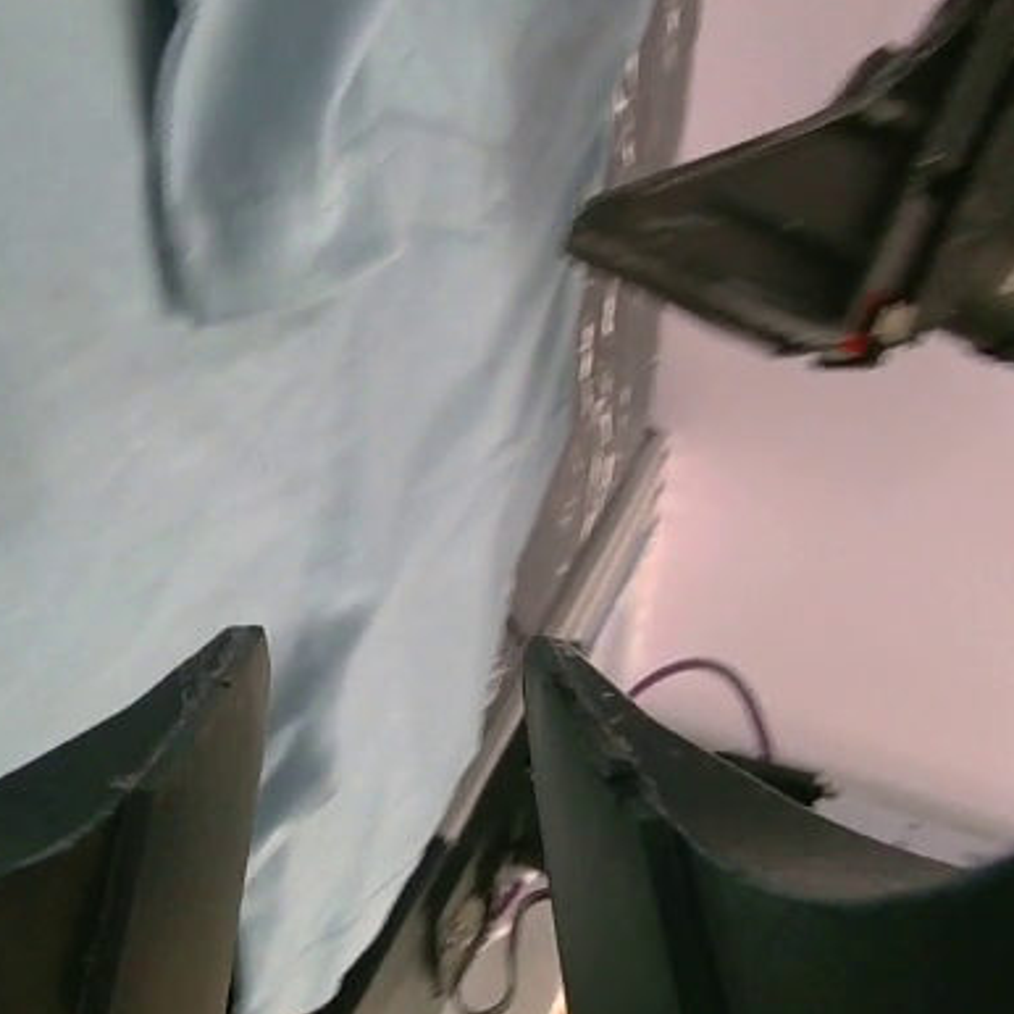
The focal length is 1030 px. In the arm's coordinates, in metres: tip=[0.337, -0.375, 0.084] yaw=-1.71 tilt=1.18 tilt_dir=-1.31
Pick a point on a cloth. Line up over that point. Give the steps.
Cloth: pixel (69, 290)
Spot straight below the gripper: (31, 559)
Error right in the picture ≈ 0.017 m
Error up in the picture ≈ 0.042 m
Picture right, in the arm's axes = (cos(yaw), sin(yaw)) = (cos(-1.71), sin(-1.71)) = (-0.139, -0.990)
Picture up, in the arm's axes = (-sin(yaw), cos(yaw)) = (0.990, -0.139)
Move = error right * picture right + error up * picture up = 0.017 * (-0.139, -0.990) + 0.042 * (0.990, -0.139) = (0.039, -0.023) m
Goal = tip + move = (0.337, -0.375) + (0.039, -0.023) = (0.376, -0.398) m
Length of the move = sqrt(0.039^2 + (-0.023)^2) = 0.045 m
Already lined up (within 0.02 m)? 0.045 >= 0.02, so no
